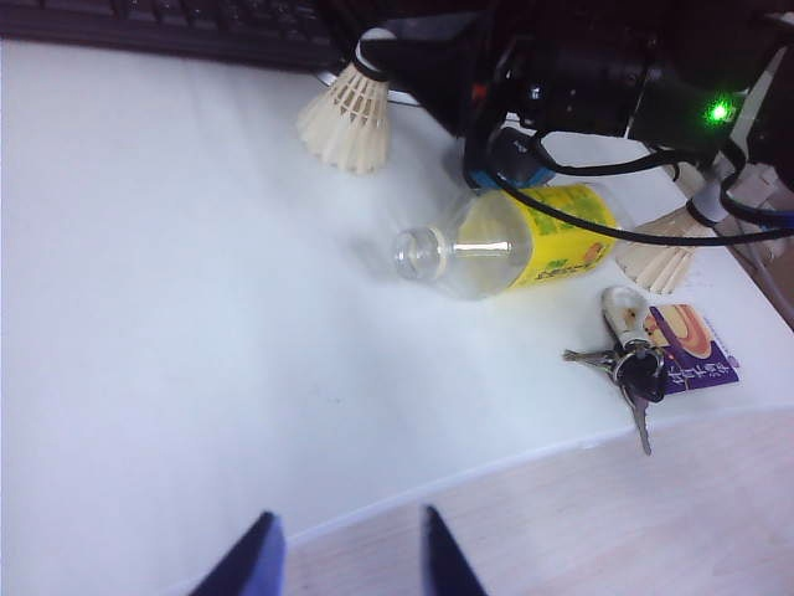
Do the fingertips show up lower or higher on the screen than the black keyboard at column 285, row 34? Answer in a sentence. The fingertips are lower in the image.
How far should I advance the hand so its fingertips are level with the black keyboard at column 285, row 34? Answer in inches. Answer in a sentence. In the pointing direction, the distance still to close between the jaws and the black keyboard at column 285, row 34 is 14.7 in.
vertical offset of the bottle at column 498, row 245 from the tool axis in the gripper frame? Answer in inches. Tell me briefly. It's 1.9 in down in the gripper's frame.
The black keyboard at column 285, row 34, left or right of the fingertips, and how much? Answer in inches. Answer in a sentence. Centering the tool tip on the black keyboard at column 285, row 34 calls for a sideways translation of 3.1 in to the left.
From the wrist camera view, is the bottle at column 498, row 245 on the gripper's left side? No
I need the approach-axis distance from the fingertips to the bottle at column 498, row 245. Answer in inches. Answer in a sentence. For the fingertips to be even with the bottle at column 498, row 245, the arm must advance 9.1 in.
